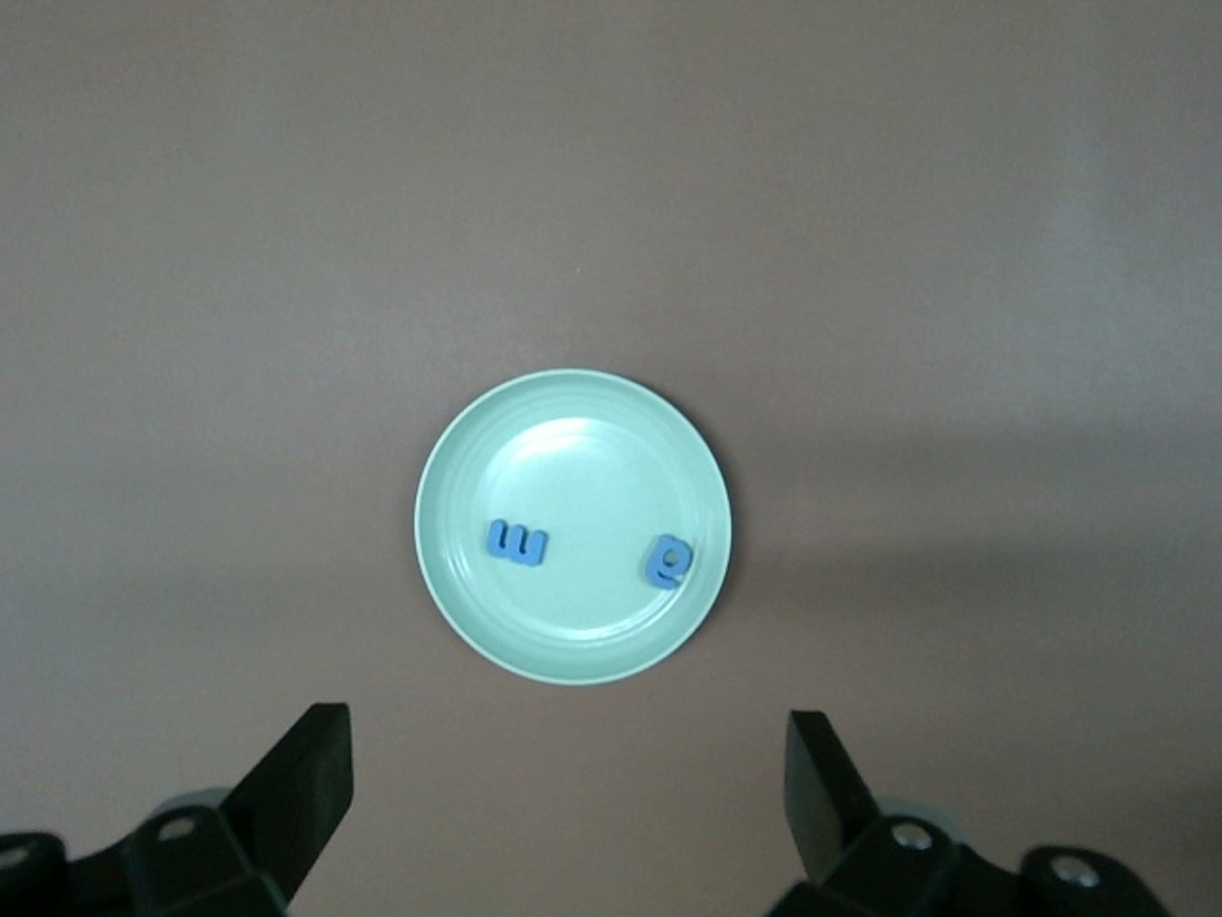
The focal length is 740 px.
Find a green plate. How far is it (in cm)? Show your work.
Location: (575, 457)
Opposite edges: (415, 527), (730, 527)
Size in pixels = 730 − 415 = 315 px
Physical size ≈ 19.8 cm
Distance = focal length × physical size ÷ size in pixels = 740 × 19.8 ÷ 315 = 46.5 cm
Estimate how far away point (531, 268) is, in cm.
47.4
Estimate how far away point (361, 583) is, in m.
0.503
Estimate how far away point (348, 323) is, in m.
0.487
